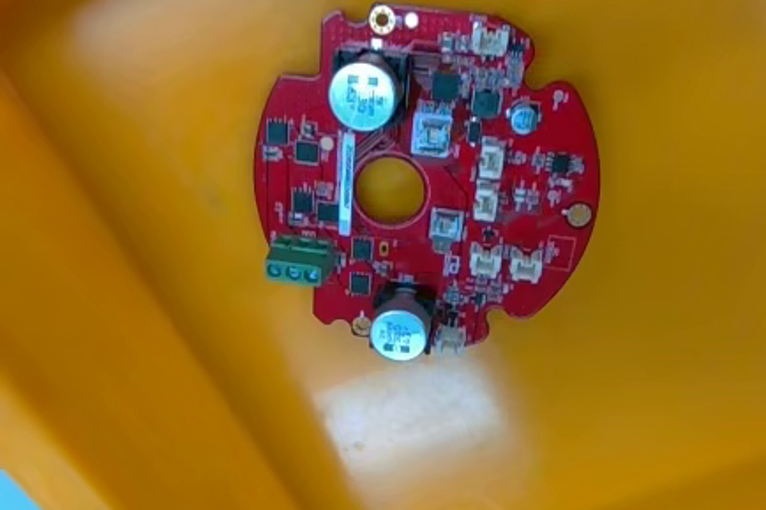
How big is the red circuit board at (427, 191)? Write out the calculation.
Real span ≈ 8.7 cm
Edge pixels: (427, 7), (427, 353)
Apparent span = 353 - 7 = 346 px
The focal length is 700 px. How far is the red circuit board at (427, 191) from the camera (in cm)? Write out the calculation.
Depth = focal length * real span / apparent span = 700 * 8.7 / 346 = 17.6 cm
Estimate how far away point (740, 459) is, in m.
0.25
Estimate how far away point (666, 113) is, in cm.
18.4
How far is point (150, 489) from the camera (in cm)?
17.4
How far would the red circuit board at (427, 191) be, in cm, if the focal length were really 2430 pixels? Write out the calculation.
Depth = focal length * real span / apparent span = 2430 * 8.7 / 346 = 61.1 cm
